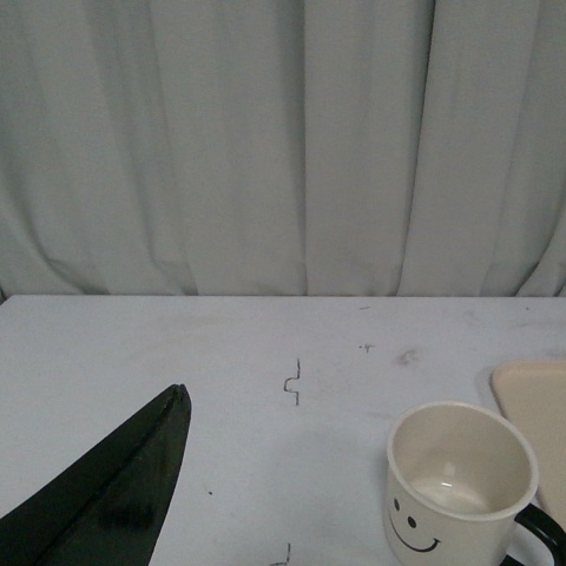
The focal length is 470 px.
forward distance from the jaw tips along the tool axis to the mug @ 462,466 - 18 cm
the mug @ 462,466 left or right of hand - right
